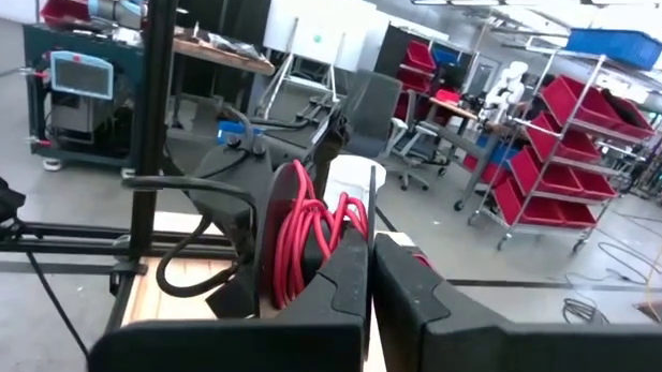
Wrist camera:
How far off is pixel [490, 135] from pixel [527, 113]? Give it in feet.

approximately 1.3 feet

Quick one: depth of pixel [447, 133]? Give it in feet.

approximately 12.6 feet

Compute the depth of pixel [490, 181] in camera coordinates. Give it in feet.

approximately 11.5 feet

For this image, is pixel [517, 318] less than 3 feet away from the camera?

no

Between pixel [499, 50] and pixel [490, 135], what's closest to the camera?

pixel [490, 135]

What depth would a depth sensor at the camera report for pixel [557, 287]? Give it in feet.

approximately 9.2 feet

